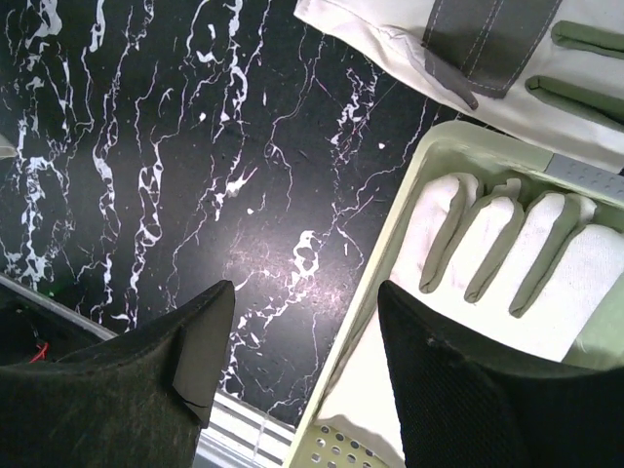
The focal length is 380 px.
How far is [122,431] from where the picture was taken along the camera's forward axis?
2.43 inches

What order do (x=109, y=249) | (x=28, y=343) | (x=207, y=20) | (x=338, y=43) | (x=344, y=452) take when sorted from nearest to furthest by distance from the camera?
(x=338, y=43) < (x=207, y=20) < (x=344, y=452) < (x=109, y=249) < (x=28, y=343)

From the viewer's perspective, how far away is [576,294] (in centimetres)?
25.2

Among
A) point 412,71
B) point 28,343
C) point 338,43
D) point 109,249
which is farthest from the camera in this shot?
point 28,343

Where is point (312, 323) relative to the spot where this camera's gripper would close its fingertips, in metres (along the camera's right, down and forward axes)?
(0.002, 0.058, 0.202)

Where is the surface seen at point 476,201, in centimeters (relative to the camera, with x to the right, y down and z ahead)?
(11.0, -2.5, 25.6)

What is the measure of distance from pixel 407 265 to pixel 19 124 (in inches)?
15.90

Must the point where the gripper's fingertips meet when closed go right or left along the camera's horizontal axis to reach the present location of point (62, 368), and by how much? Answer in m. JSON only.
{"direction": "left", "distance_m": 0.038}

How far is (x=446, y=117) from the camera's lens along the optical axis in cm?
27.9

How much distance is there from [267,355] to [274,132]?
0.690ft

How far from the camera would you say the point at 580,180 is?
19.4 centimetres

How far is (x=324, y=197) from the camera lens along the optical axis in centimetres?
31.8

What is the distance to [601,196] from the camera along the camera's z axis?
0.206 meters

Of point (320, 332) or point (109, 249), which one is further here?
point (109, 249)

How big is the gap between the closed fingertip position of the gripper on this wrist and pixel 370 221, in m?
0.174

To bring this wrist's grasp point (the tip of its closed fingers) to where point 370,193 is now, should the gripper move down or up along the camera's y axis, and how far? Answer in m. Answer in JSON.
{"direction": "up", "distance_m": 0.055}

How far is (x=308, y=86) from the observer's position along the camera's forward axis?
299mm

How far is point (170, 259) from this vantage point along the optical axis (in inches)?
14.80

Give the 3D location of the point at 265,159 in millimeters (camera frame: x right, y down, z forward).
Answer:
(-40, -67, 324)

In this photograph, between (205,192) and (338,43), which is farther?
(205,192)

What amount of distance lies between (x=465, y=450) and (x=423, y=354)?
2.4 cm

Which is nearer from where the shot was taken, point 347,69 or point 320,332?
point 347,69

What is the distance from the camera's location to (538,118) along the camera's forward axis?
255 mm

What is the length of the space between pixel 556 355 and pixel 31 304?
52.4 cm

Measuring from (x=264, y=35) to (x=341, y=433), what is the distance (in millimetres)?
345

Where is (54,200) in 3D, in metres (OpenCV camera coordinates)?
(-0.271, -0.040, 0.397)

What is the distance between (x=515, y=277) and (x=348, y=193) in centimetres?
13.8
